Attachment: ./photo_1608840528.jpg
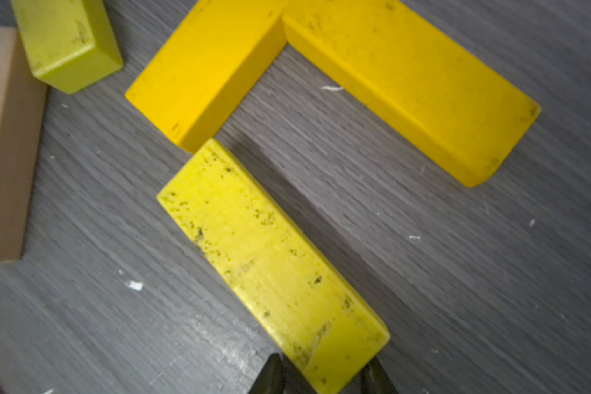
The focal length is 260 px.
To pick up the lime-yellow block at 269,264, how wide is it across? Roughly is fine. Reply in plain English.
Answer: Best guess: 29 mm.
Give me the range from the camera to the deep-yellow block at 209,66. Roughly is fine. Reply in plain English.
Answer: It's roughly 96 mm from the lens.
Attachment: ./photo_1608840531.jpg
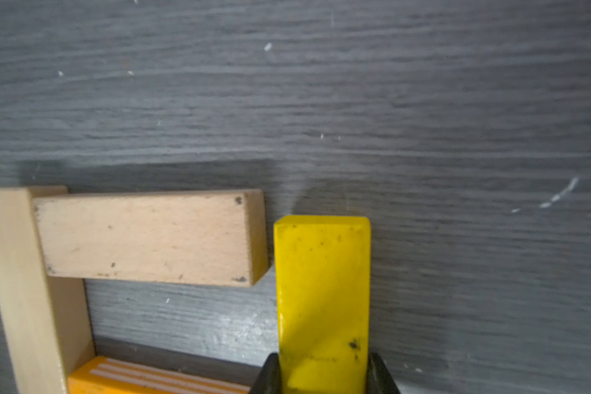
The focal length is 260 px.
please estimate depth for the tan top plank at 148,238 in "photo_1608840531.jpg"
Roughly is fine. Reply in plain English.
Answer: The camera is 92 mm from the tan top plank at 148,238 in "photo_1608840531.jpg".
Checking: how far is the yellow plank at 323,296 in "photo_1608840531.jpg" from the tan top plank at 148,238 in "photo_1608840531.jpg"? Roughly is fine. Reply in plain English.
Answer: My estimate is 65 mm.
